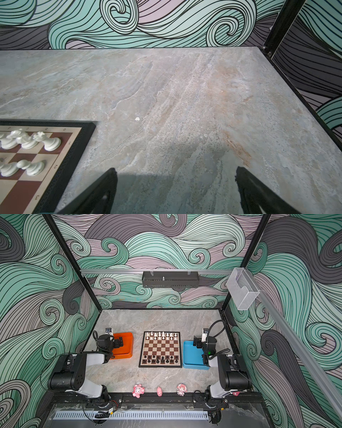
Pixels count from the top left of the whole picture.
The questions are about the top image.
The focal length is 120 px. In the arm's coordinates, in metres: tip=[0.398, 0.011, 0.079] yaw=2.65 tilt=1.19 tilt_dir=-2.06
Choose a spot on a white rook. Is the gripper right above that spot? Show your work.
White rook: at (48, 141)
Where the gripper would land: (175, 190)
Gap right in the picture ≈ -0.175 m
Gap up in the picture ≈ 0.052 m
Picture right, in the arm's axes = (cos(yaw), sin(yaw)) = (cos(2.65), sin(2.65)) = (-0.882, 0.472)
Picture up, in the arm's axes = (-sin(yaw), cos(yaw)) = (-0.472, -0.882)
Move = gap right × picture right + gap up × picture up = -0.175 × (-0.882, 0.472) + 0.052 × (-0.472, -0.882) = (0.130, -0.128) m
Target = tip + move = (0.398, 0.011) + (0.130, -0.128) = (0.528, -0.117) m
Distance to move = √(0.130² + (-0.128)²) = 0.182 m
Lined up (within 0.02 m)? 0.182 ≥ 0.02, so no
